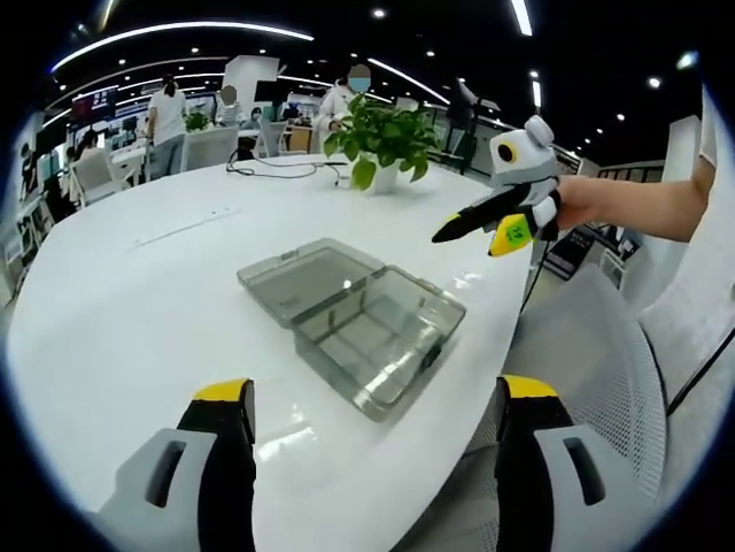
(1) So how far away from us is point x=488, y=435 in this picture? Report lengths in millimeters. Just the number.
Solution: 193
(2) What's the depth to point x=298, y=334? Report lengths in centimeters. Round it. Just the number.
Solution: 21
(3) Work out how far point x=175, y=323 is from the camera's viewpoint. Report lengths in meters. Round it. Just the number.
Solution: 0.21
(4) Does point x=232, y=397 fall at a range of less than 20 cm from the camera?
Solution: Yes
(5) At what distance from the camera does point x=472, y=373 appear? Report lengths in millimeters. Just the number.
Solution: 250
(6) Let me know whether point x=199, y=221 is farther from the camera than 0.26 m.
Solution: Yes
